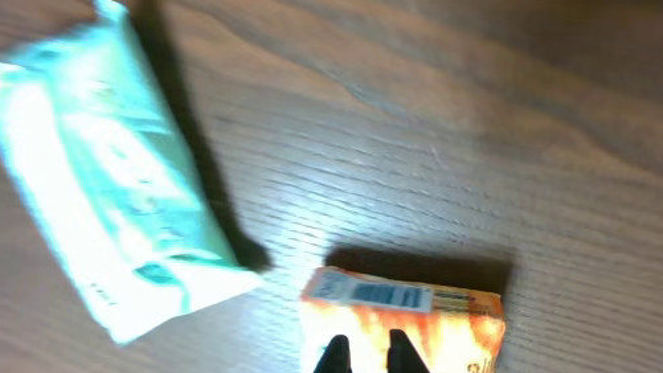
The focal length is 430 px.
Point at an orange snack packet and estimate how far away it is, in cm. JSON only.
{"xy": [356, 304], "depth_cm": 14.9}
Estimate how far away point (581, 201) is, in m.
0.149
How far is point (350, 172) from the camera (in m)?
0.164
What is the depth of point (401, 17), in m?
0.142
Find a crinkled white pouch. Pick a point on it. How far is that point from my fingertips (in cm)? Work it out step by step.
Where the fingertips would meet: at (359, 368), depth ≈ 9.5 cm
Crinkled white pouch: at (68, 105), depth ≈ 15.0 cm
Ahead = object depth - fingertip depth = 15.0 - 9.5 = 5.5 cm
Right of the fingertips ≈ -10.3 cm
Down from the fingertips ≈ -7.2 cm
Straight-line distance = √(ahead² + right² + down²) = √(5.5² + (-10.3)² + (-7.2)²) = 13.7 cm
